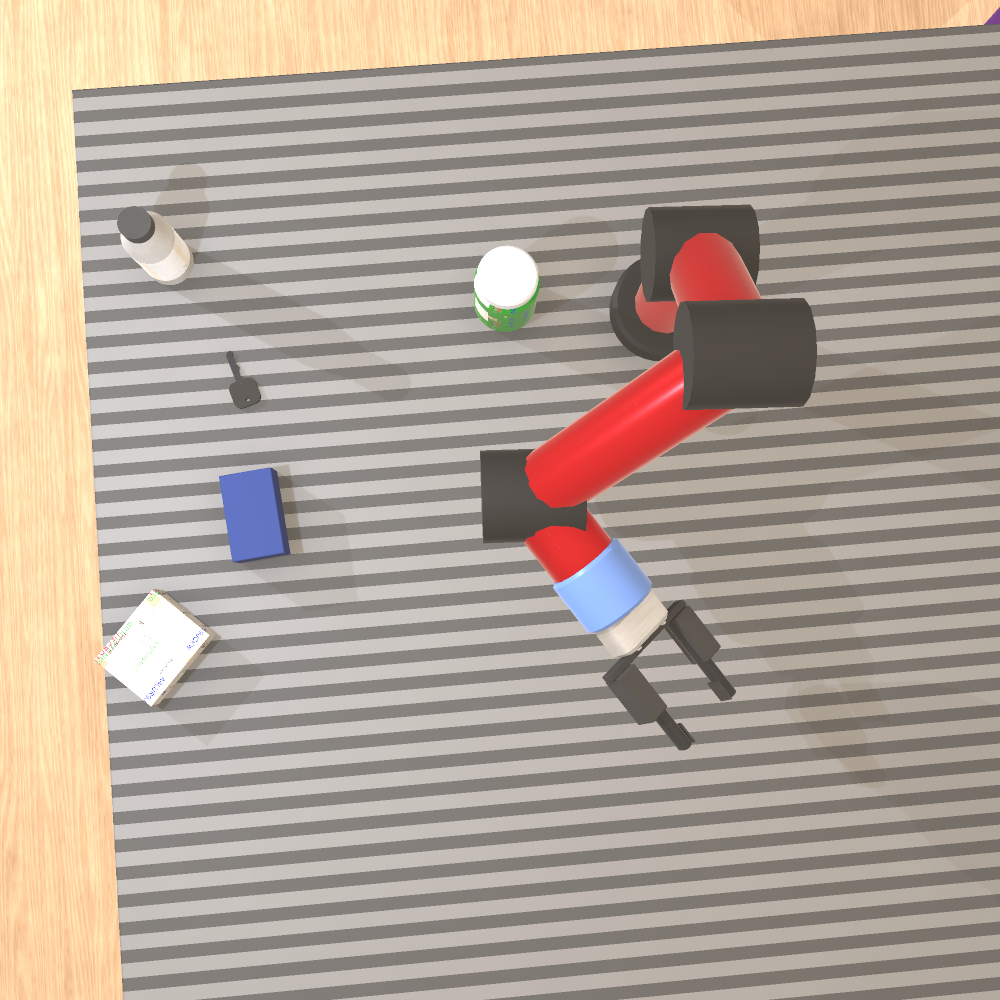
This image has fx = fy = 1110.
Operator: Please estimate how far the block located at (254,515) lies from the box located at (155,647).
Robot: 15.4 cm
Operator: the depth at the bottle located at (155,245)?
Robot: 100.7 cm
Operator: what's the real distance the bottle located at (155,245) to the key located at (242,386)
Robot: 15.7 cm
